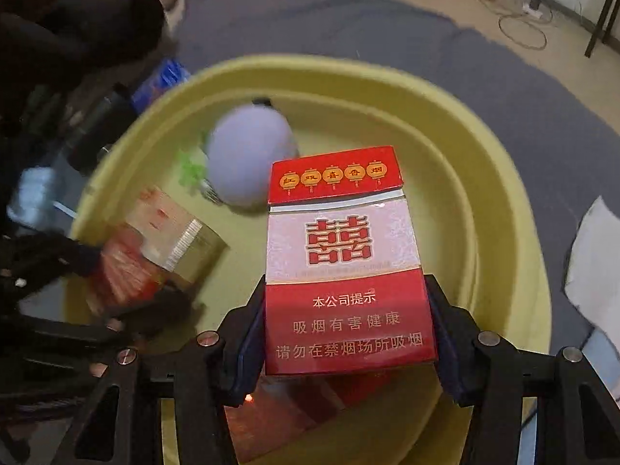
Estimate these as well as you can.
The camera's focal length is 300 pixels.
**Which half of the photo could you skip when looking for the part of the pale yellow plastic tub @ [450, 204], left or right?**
Left.

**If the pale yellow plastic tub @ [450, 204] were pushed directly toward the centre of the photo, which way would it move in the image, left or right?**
Left.

